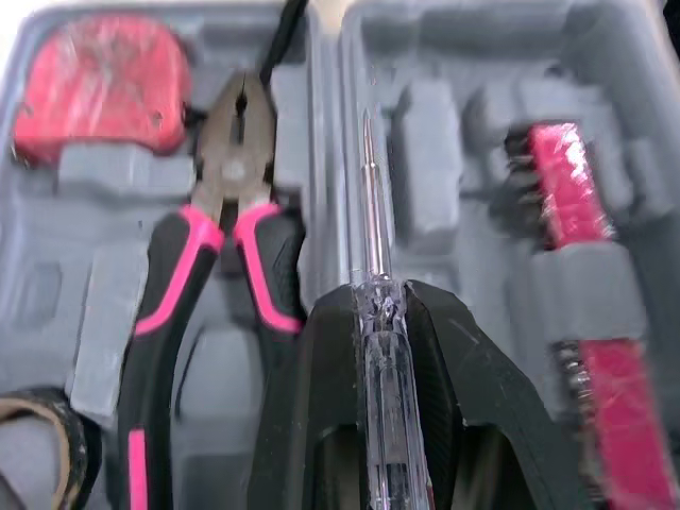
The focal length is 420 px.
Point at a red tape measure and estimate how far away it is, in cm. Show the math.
Location: (100, 73)
Endpoints: (25, 92), (189, 80)
Apparent span = √((189 − 25)² + (92 − 80)²) = 164 px
True span ≈ 6.0 cm
Distance from the camera = focal length × true span / apparent span = 420 × 6.0 / 164 = 15.4 cm
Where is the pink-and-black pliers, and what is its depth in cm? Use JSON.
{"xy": [196, 242], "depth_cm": 12.8}
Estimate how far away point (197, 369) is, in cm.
12.3
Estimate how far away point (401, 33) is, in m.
0.17
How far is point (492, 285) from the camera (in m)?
0.13
